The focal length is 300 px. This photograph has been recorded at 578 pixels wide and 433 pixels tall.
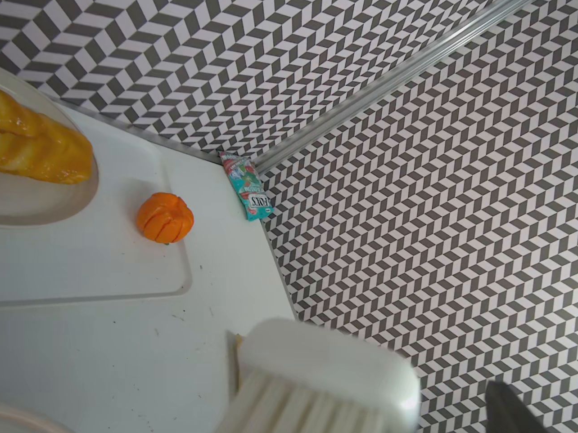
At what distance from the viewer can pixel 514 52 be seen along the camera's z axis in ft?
1.923

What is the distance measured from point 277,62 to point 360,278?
0.491m

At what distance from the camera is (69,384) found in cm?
38.9

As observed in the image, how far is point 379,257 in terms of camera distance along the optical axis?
0.723 metres

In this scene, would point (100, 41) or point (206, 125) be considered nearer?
point (100, 41)

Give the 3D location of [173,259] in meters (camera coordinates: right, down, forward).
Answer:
(-0.186, 0.069, 0.574)

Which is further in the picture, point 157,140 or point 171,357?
point 157,140

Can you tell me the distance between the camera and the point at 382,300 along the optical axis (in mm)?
714

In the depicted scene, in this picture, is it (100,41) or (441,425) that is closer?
(100,41)

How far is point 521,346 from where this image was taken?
55.3cm

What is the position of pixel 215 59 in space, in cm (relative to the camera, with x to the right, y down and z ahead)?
(-11.2, -24.3, 54.4)

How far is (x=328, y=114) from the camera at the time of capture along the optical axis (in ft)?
2.564

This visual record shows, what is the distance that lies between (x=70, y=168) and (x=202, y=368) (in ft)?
1.036

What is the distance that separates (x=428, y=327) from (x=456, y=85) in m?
0.544

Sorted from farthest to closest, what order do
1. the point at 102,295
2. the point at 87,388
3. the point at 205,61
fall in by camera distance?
the point at 205,61 → the point at 102,295 → the point at 87,388

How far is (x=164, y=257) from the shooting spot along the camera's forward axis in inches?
22.08

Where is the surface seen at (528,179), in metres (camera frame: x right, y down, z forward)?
(0.522, -0.077, 0.561)

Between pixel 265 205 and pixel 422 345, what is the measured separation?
52.1 centimetres

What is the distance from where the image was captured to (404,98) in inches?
27.82

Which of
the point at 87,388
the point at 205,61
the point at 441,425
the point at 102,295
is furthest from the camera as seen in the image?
the point at 441,425

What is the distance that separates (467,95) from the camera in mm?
634

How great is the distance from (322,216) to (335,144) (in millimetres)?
183

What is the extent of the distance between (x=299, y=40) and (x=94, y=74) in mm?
313
